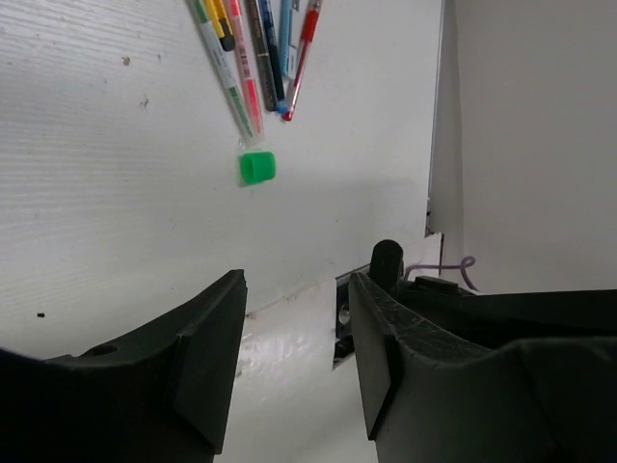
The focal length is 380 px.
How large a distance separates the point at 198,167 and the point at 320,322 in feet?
0.829

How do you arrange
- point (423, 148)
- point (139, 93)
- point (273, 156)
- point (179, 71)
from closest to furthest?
point (139, 93)
point (179, 71)
point (273, 156)
point (423, 148)

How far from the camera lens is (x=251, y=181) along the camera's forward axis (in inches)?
13.00

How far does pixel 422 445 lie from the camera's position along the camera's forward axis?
64mm

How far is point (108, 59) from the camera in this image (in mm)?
232

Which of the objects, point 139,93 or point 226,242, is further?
point 226,242

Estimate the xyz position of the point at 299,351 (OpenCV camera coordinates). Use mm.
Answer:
(-14, 132, 436)

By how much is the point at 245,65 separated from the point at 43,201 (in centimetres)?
18.4

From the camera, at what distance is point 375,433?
9.6cm

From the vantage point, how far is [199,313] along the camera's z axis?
0.099 m

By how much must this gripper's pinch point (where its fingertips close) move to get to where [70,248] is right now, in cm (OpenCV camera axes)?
(-14.2, -0.9, 8.0)

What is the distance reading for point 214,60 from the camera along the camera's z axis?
28.9cm

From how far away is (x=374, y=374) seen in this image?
0.092 m

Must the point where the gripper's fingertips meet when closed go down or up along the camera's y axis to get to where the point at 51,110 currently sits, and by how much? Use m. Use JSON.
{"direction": "up", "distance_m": 0.088}

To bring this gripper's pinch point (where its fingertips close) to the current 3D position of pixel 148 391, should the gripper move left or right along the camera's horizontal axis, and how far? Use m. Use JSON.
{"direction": "left", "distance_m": 0.021}

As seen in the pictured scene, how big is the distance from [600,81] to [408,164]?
34.5cm

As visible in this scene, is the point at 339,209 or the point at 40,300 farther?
the point at 339,209

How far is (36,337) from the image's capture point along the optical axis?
221 millimetres

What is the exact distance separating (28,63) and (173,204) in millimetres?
117

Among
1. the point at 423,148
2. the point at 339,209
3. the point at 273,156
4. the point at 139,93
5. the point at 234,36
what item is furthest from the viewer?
the point at 423,148

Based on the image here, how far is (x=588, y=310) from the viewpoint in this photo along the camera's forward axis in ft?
0.597

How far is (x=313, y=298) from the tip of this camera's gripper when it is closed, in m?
0.302

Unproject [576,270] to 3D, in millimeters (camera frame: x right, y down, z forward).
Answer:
(482, 61, 680)

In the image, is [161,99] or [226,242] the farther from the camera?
[226,242]

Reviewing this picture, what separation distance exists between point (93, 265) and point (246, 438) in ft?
0.803

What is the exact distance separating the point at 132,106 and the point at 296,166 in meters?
0.177

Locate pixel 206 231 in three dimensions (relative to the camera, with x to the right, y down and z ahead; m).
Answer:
(-0.086, -0.005, 0.311)
